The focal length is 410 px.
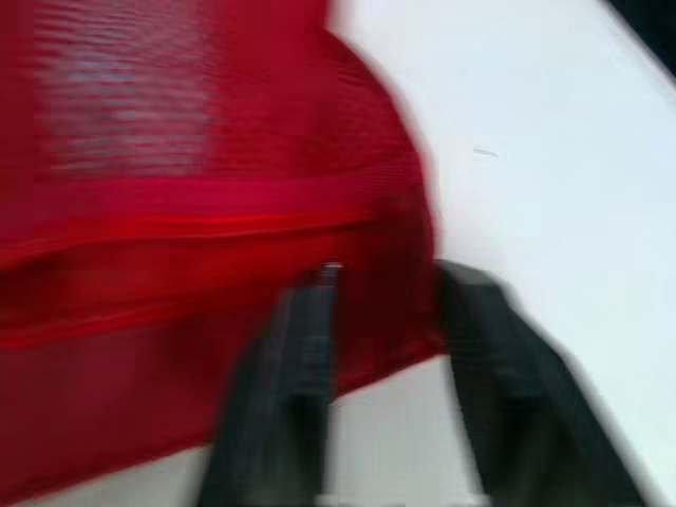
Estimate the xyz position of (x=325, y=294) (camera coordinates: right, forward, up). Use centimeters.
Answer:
(-0.3, 7.5, -0.7)

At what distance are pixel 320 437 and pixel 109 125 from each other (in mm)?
101

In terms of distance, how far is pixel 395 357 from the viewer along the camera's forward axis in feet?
0.282

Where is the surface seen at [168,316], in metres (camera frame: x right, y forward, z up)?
(-0.038, 0.091, -0.014)

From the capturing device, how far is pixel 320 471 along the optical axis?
2.66 inches

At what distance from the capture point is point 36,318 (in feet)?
0.288

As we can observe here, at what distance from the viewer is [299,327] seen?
0.221 feet

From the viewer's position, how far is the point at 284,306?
0.237ft

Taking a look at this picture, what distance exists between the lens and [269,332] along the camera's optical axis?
0.221 ft

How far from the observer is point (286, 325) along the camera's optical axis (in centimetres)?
6.8

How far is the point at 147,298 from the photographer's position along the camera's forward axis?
0.091m

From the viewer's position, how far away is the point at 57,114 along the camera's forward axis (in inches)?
4.52

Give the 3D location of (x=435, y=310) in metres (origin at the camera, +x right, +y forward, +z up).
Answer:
(0.020, 0.086, -0.012)
